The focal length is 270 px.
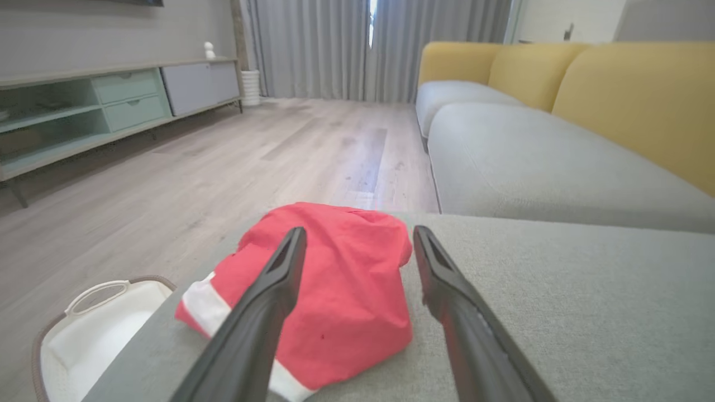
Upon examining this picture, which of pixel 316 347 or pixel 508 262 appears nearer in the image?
pixel 316 347

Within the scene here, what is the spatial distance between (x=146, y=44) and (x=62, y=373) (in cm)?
232.9

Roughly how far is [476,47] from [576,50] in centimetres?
121.2

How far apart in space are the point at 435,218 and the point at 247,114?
107.79 inches

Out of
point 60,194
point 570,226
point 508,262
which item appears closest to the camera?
point 508,262

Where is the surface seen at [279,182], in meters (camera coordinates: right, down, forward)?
(-0.390, -0.157, 1.364)

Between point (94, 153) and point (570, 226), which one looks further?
point (94, 153)

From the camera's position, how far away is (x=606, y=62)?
40.58 inches

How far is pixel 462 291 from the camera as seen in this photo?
0.073 m

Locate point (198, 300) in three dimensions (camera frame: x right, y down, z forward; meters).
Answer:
(-0.134, 0.074, 0.229)

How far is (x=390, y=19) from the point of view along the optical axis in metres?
2.991

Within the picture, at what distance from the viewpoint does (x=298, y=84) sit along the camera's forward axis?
3.463 meters

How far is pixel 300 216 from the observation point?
0.907ft

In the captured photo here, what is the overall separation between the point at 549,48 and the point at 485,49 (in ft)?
3.072

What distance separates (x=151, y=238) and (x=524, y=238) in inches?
44.43

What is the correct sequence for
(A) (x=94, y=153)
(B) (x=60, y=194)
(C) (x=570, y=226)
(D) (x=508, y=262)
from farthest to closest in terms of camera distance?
1. (A) (x=94, y=153)
2. (B) (x=60, y=194)
3. (C) (x=570, y=226)
4. (D) (x=508, y=262)

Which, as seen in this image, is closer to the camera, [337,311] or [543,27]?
[337,311]

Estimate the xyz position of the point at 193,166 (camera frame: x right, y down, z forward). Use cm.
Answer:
(-92.0, -26.8, 152.0)

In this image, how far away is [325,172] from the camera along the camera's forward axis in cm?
147.8

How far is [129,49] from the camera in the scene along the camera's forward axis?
1784 mm

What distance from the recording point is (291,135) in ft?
6.765

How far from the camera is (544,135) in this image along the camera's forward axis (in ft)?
2.782

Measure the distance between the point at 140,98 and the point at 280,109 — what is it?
1466 mm
